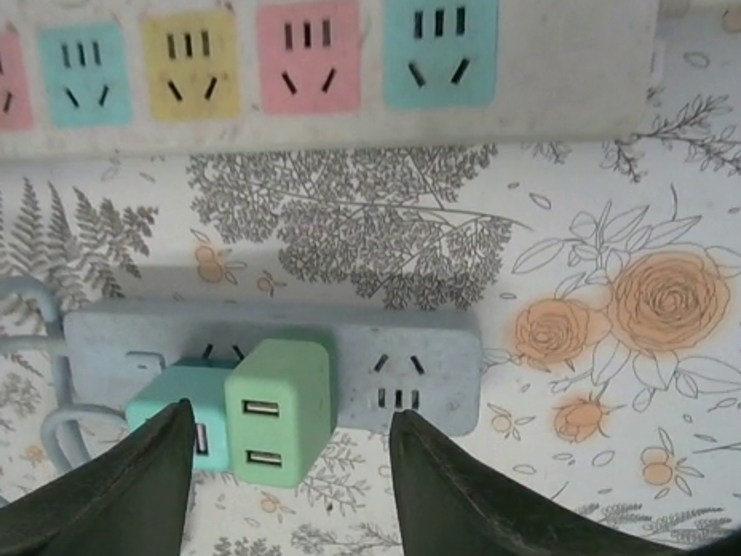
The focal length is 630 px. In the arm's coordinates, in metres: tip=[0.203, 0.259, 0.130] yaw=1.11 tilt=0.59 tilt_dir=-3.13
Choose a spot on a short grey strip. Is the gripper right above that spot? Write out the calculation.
Short grey strip: at (423, 376)
Going straight down, the gripper lands at: (381, 293)
Offset right in the image ≈ 0.022 m
Offset up in the image ≈ -0.022 m
Image right, in the arm's axes = (cos(yaw), sin(yaw)) = (cos(1.11), sin(1.11)) = (0.445, 0.896)
Image up, in the arm's axes = (-sin(yaw), cos(yaw)) = (-0.896, 0.445)
Move = offset right × image right + offset up × image up = 0.022 × (0.445, 0.896) + (-0.022) × (-0.896, 0.445) = (0.030, 0.010) m
Target = tip + move = (0.203, 0.259) + (0.030, 0.010) = (0.233, 0.269) m
Length of the move = √(0.030² + 0.010²) = 0.032 m
Lined up (within 0.02 m)? 0.032 ≥ 0.02, so no
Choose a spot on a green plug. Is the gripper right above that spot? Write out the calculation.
Green plug: at (277, 379)
Going straight down, the gripper lands at: (381, 293)
Offset right in the image ≈ -0.018 m
Offset up in the image ≈ -0.009 m
Image right, in the arm's axes = (cos(yaw), sin(yaw)) = (cos(1.11), sin(1.11)) = (0.445, 0.896)
Image up, in the arm's axes = (-sin(yaw), cos(yaw)) = (-0.896, 0.445)
Move = offset right × image right + offset up × image up = -0.018 × (0.445, 0.896) + (-0.009) × (-0.896, 0.445) = (0.000, -0.020) m
Target = tip + move = (0.203, 0.259) + (0.000, -0.020) = (0.203, 0.239) m
Length of the move = √(0.000² + (-0.020)²) = 0.02000 m
Lined up (within 0.02 m)? 0.02000 ≥ 0.02, so no
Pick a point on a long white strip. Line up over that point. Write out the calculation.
Long white strip: at (248, 112)
Going straight down, the gripper lands at: (381, 293)
Offset right in the image ≈ -0.043 m
Offset up in the image ≈ 0.069 m
Image right, in the arm's axes = (cos(yaw), sin(yaw)) = (cos(1.11), sin(1.11)) = (0.445, 0.896)
Image up, in the arm's axes = (-sin(yaw), cos(yaw)) = (-0.896, 0.445)
Move = offset right × image right + offset up × image up = -0.043 × (0.445, 0.896) + 0.069 × (-0.896, 0.445) = (-0.081, -0.008) m
Target = tip + move = (0.203, 0.259) + (-0.081, -0.008) = (0.122, 0.251) m
Length of the move = √((-0.081)² + (-0.008)²) = 0.081 m
Lined up before the move (within 0.02 m)? 0.081 ≥ 0.02, so no
